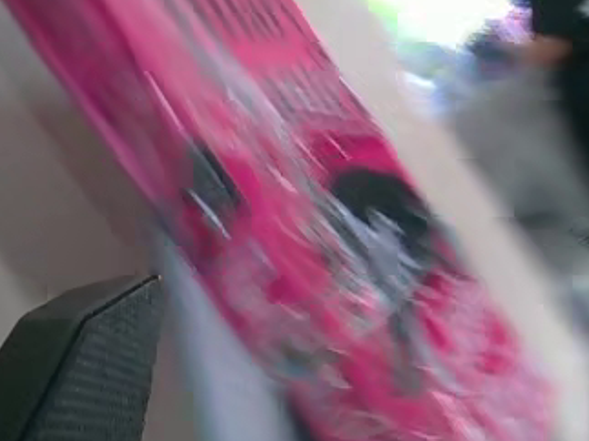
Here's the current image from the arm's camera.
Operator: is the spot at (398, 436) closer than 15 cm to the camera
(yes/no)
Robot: No
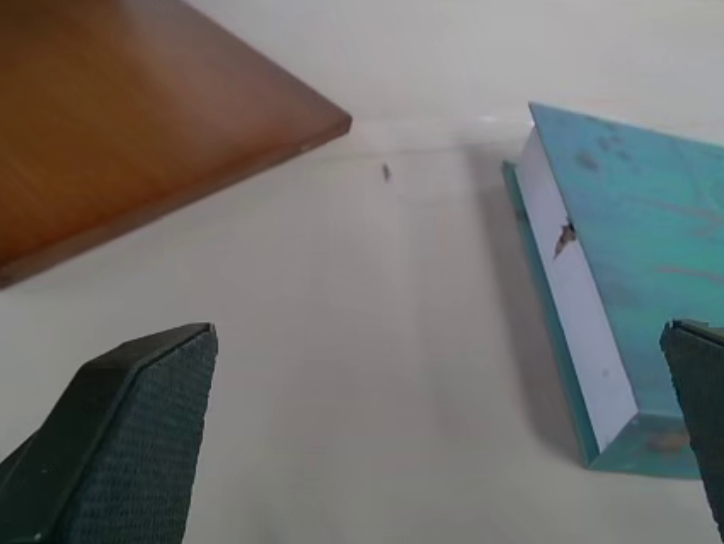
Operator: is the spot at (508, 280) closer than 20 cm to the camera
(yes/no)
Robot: No
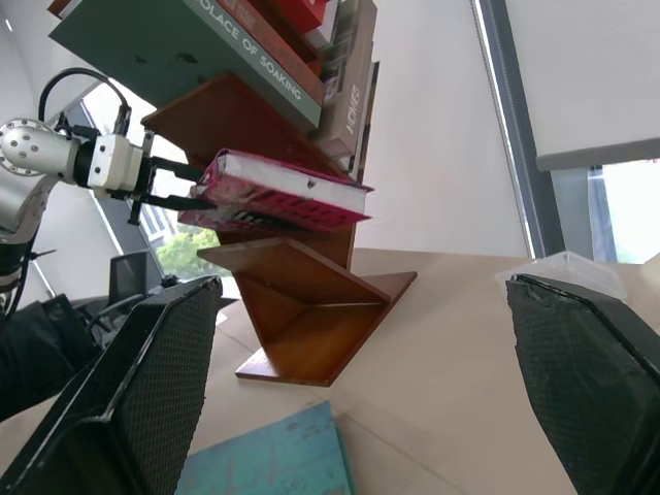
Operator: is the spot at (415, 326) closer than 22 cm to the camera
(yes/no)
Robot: No
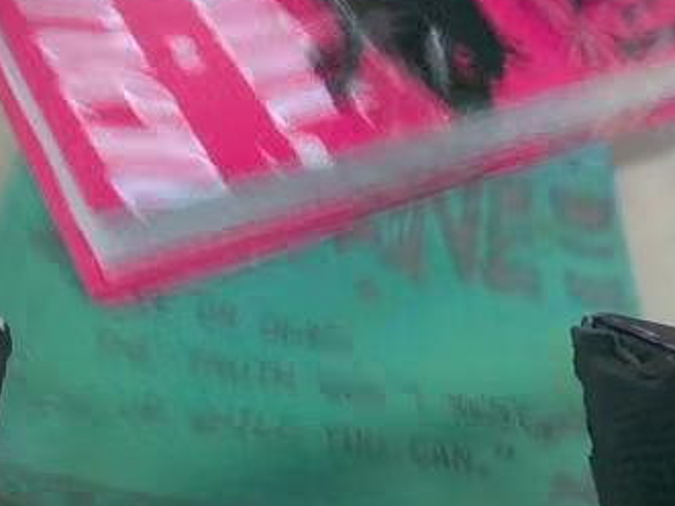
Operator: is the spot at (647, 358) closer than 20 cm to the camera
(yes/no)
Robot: Yes
